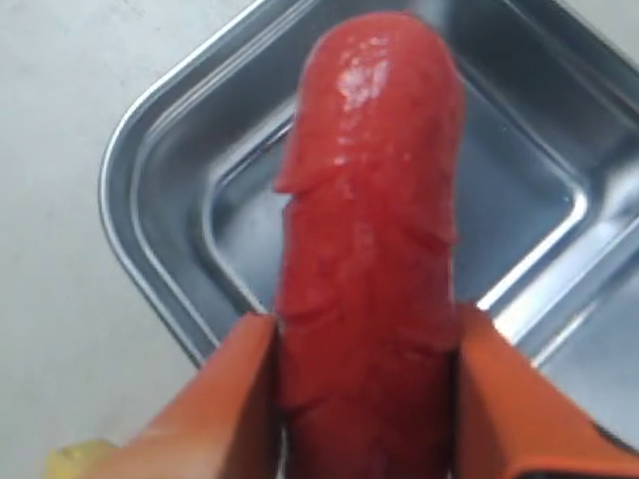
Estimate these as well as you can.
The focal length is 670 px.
Q1. farther from camera: the glossy red sausage at <365, 250> or the steel lunch box at <196, 128>? Reply in plain English.
A1. Of the pair the glossy red sausage at <365, 250> and the steel lunch box at <196, 128>, the one farther out is the steel lunch box.

Q2. farther from camera: the spot at pixel <208, 45> or the spot at pixel <72, 257>? Reply in plain English.
A2. Of the pair the spot at pixel <208, 45> and the spot at pixel <72, 257>, the one farther out is the spot at pixel <72, 257>.

Q3. farther from camera: the spot at pixel <501, 2> or the spot at pixel <604, 16>? Reply in plain English.
A3. Of the pair the spot at pixel <501, 2> and the spot at pixel <604, 16>, the one farther out is the spot at pixel <604, 16>.

Q4. farther from camera: the spot at pixel <206, 225> or the spot at pixel <452, 128>? Reply in plain English.
A4. Of the pair the spot at pixel <206, 225> and the spot at pixel <452, 128>, the one farther out is the spot at pixel <206, 225>.

